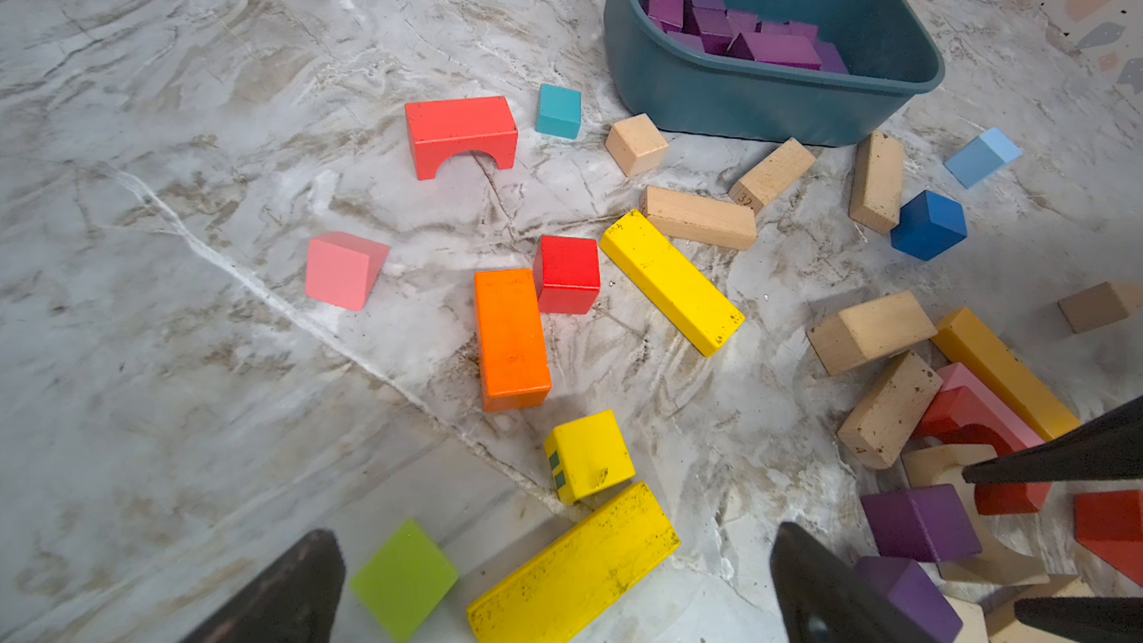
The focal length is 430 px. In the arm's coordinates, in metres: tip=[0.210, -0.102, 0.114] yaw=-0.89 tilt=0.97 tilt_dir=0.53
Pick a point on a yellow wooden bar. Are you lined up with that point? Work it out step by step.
Yellow wooden bar: at (575, 577)
Going straight down, the gripper lands at: (506, 544)
Error right in the picture ~ 0.026 m
Error up in the picture ~ -0.011 m
Picture right, in the arm's axes = (cos(yaw), sin(yaw)) = (cos(-0.89), sin(-0.89)) = (0.629, -0.777)
Picture up, in the arm's axes = (-sin(yaw), cos(yaw)) = (0.777, 0.629)
Move = error right * picture right + error up * picture up = 0.026 * (0.629, -0.777) + (-0.011) * (0.777, 0.629) = (0.008, -0.027) m
Goal = tip + move = (0.210, -0.102) + (0.008, -0.027) = (0.218, -0.129) m
Distance to move = sqrt(0.008**2 + (-0.027)**2) = 0.028 m
Lined up (within 0.02 m)? 0.028 >= 0.02, so no
